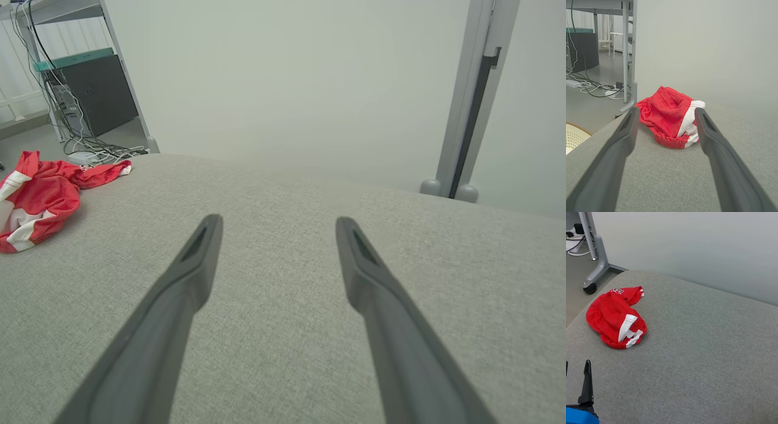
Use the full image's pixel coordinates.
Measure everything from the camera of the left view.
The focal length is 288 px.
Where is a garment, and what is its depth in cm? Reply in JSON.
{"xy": [37, 201], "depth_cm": 34.5}
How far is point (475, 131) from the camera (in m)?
0.53
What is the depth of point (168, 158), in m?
0.58
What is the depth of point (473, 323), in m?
0.20
